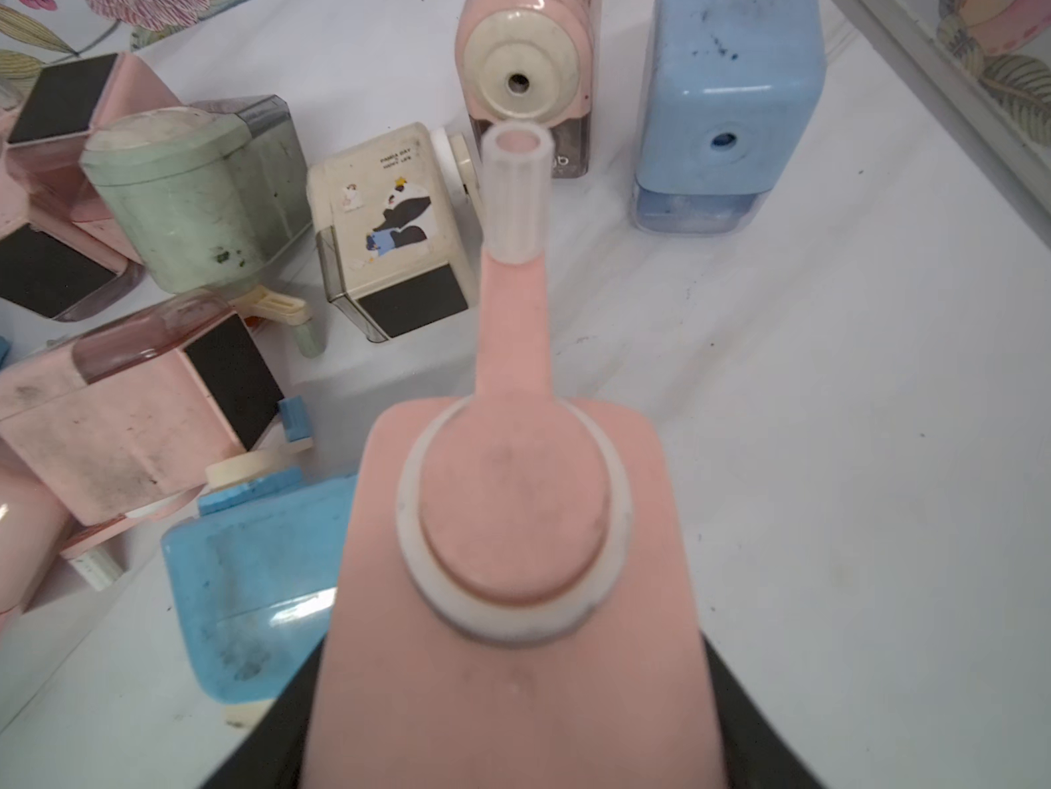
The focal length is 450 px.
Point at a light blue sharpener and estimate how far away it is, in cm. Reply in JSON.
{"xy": [736, 64], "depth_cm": 14.0}
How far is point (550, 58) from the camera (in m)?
0.17
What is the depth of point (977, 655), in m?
0.15
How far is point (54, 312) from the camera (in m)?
0.24
